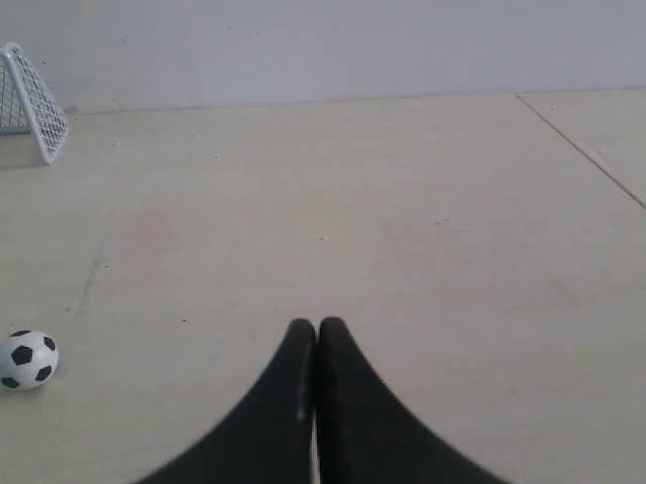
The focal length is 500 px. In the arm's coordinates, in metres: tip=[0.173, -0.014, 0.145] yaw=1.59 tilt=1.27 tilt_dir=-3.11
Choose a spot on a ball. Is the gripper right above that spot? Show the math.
Ball: at (27, 360)
Going straight down, the gripper lands: below the image
Error right in the image: about -0.177 m
Error up in the image: about 0.110 m
Image right, in the arm's axes = (cos(yaw), sin(yaw)) = (cos(1.59), sin(1.59)) = (-0.019, 1.000)
Image up, in the arm's axes = (-sin(yaw), cos(yaw)) = (-1.000, -0.019)
Move = error right * image right + error up * image up = -0.177 * (-0.019, 1.000) + 0.110 * (-1.000, -0.019) = (-0.107, -0.179) m
Target = tip + move = (0.173, -0.014) + (-0.107, -0.179) = (0.066, -0.193) m
Length of the move = sqrt((-0.107)^2 + (-0.179)^2) = 0.209 m
Lined up (within 0.02 m)? 0.209 >= 0.02, so no
